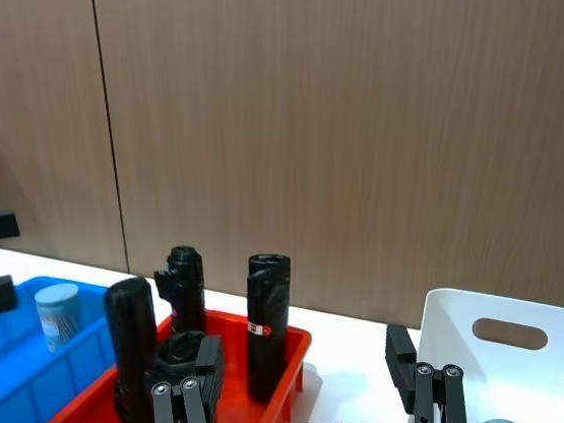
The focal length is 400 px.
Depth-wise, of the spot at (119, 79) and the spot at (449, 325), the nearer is the spot at (449, 325).
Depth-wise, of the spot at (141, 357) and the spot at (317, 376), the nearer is the spot at (141, 357).
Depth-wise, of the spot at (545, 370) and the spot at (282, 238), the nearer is the spot at (545, 370).
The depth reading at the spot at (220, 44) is 56.4 cm.
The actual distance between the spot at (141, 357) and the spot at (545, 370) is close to 43.6 cm.
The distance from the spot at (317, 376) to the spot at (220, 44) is 46.4 cm.
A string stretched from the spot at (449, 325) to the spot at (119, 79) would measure 59.3 cm.
